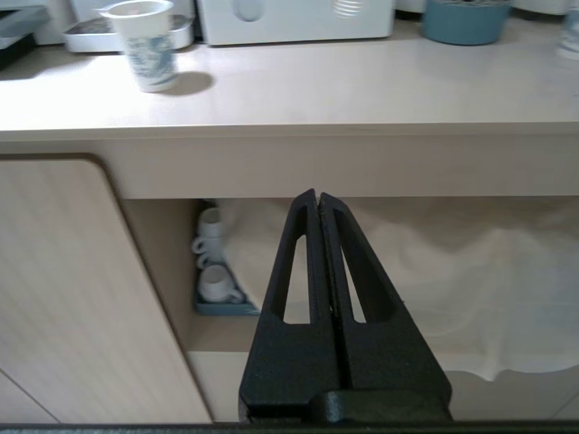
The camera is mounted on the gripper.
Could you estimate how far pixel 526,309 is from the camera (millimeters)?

715 mm

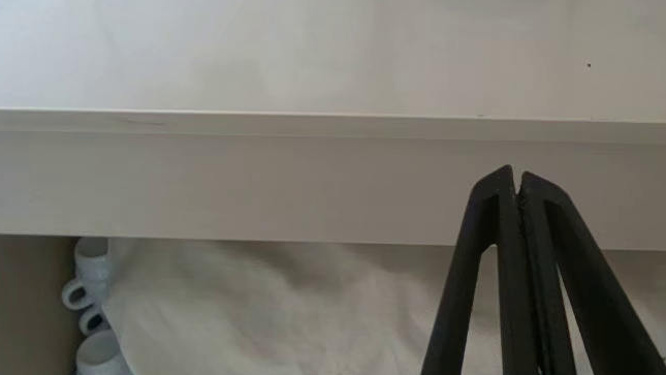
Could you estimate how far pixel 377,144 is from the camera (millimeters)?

371 mm

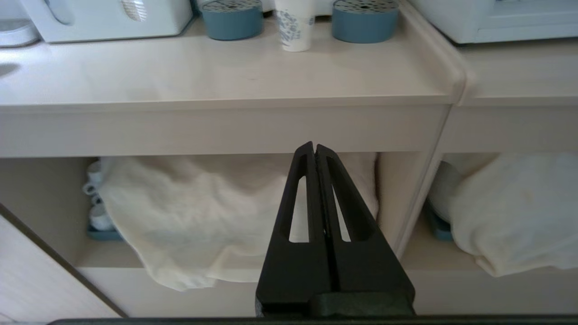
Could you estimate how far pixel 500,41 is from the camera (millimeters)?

470 mm

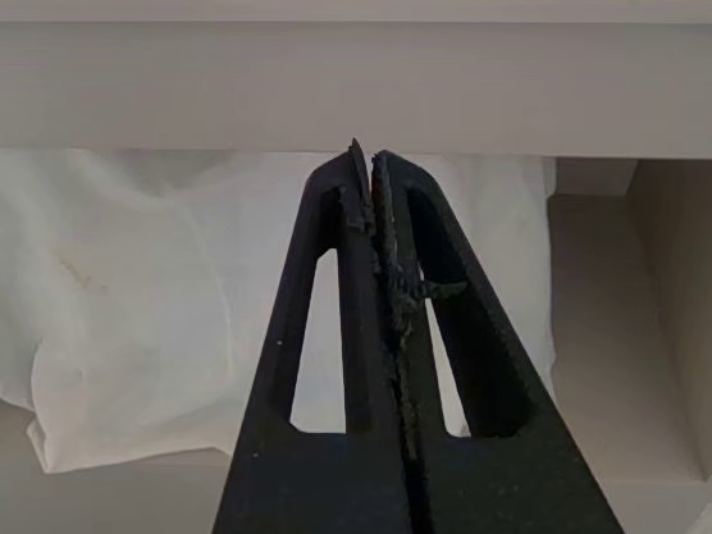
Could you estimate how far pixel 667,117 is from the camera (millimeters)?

413 mm

